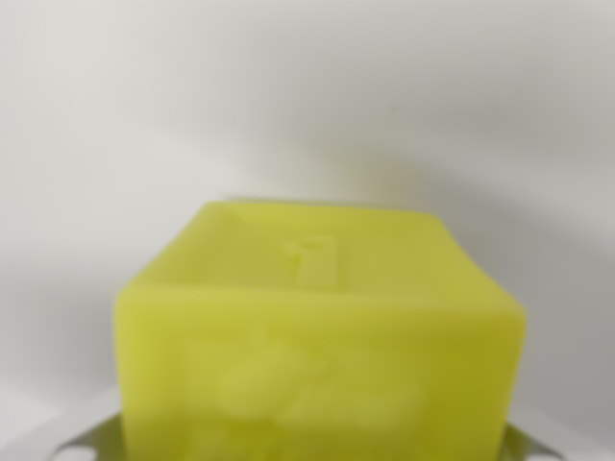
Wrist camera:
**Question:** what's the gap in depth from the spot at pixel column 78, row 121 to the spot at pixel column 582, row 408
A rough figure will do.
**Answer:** ~25 millimetres.

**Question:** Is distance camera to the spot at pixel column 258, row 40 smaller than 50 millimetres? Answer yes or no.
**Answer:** No.

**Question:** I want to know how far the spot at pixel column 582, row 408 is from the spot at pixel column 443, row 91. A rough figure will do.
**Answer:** ~101 millimetres.

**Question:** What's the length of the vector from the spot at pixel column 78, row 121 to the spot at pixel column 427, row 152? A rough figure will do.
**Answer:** ~85 millimetres.

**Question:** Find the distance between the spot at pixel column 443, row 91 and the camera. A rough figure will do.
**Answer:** ~117 millimetres.

